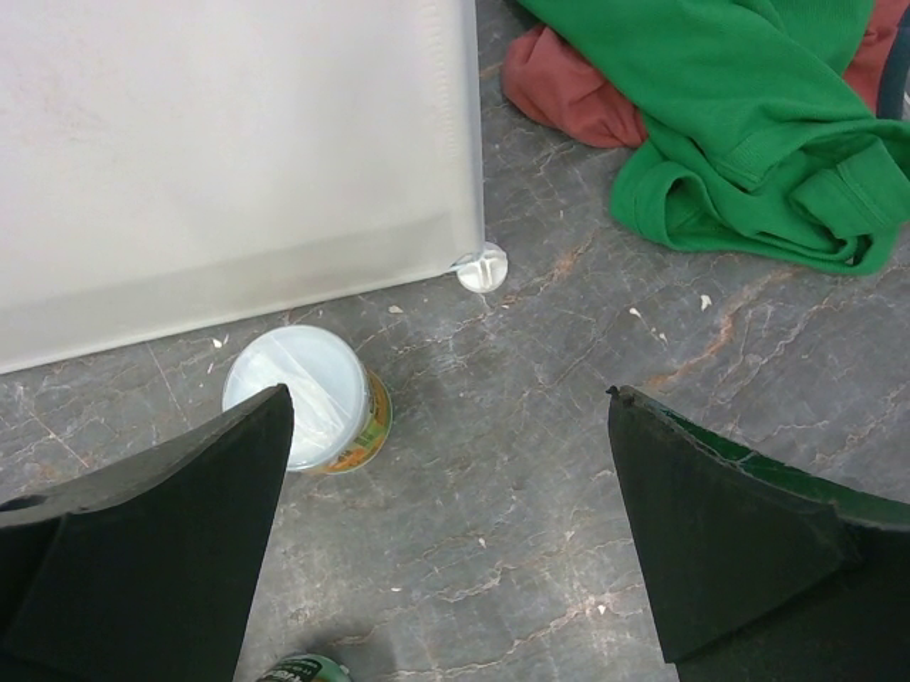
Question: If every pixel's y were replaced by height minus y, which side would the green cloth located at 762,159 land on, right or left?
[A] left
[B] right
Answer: [B] right

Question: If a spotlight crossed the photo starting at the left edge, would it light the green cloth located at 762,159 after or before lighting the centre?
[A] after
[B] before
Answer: [A] after

